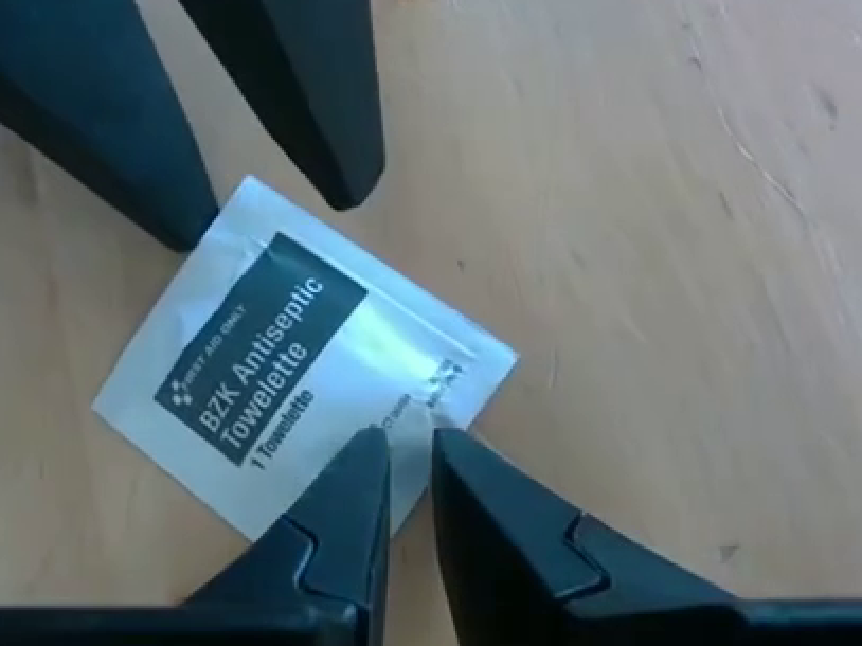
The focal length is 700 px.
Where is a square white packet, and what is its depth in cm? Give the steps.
Position in the image: (291, 350)
Edges: (166, 293), (426, 475)
Size in the image = √((426 - 166)² + (475 - 293)²) = 317 px
Actual size ≈ 5.6 cm
Distance = focal length · actual size / size in the image = 700 · 5.6 / 317 = 12.4 cm
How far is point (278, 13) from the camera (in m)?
0.077
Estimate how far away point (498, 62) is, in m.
0.121
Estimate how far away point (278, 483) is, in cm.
11.4
